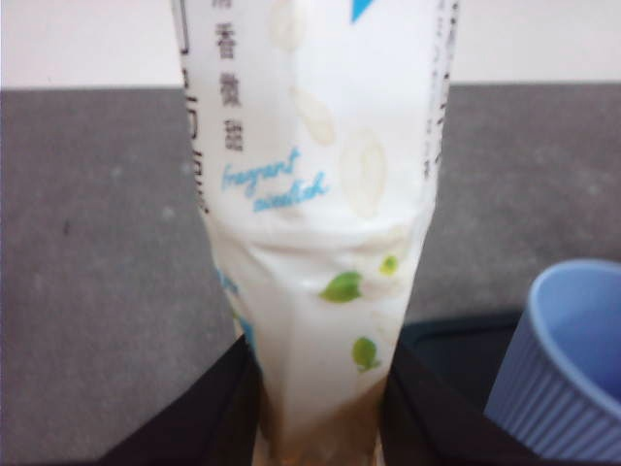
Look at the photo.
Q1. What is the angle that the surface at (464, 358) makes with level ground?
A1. about 2 degrees

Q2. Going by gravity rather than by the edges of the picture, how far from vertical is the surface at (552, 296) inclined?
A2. about 16 degrees

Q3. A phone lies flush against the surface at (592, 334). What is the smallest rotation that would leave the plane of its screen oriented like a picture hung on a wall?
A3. about 12 degrees

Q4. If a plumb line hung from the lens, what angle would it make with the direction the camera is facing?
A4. about 50 degrees

